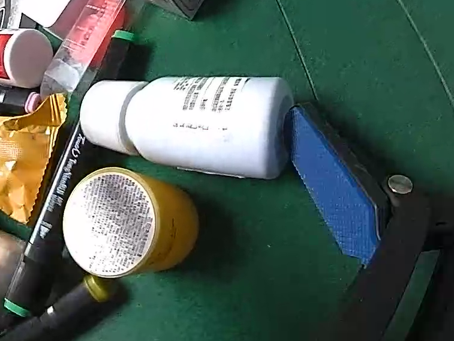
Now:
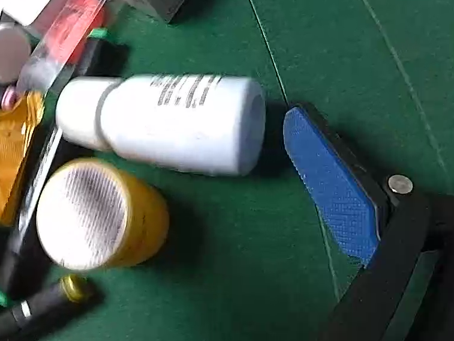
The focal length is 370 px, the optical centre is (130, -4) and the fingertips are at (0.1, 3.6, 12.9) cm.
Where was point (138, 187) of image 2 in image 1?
[165, 191]
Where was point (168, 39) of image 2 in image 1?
[191, 36]
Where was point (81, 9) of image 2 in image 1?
[102, 9]
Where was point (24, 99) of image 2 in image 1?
[46, 101]
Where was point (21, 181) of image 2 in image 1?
[46, 184]
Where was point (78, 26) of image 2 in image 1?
[100, 27]
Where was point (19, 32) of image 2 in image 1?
[40, 34]
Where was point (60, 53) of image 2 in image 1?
[82, 56]
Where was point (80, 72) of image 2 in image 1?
[103, 76]
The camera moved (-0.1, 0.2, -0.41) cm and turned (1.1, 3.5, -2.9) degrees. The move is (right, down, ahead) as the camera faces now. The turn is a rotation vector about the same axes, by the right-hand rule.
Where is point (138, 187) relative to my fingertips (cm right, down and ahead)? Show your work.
In image 1: (165, 191)
Lens distortion: too large to triangulate
Depth ≈ 11.4 cm
Right of the camera ≈ 0.3 cm
Down from the camera ≈ 6.5 cm
Offset = (right, down, depth) - fingertips = (0.3, 6.5, 11.4) - (0.1, 3.6, 12.9) = (0.2, 2.9, -1.5) cm
Would closing now pinch that exact spot? no
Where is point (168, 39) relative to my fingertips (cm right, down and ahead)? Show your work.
In image 1: (191, 36)
Lens distortion: small
Corrected for the turn = (191, 36) rotated by (-1.1, -3.5, 2.9) degrees = (166, 45)
Parallax in y = 45 - 39 = 6 px, too small to triangulate
Depth ≈ 17.3 cm
Right of the camera = (x - centre x) · depth / focal length = (168 - 130) · 17.3 / 370 = 1.8 cm
Down from the camera = (y - centre y) · depth / focal length = (39 - (-4)) · 17.3 / 370 = 2.0 cm
Offset = (right, down, depth) - fingertips = (1.8, 2.0, 17.3) - (0.1, 3.6, 12.9) = (1.7, -1.6, 4.4) cm
Would closing now pinch that exact spot? no
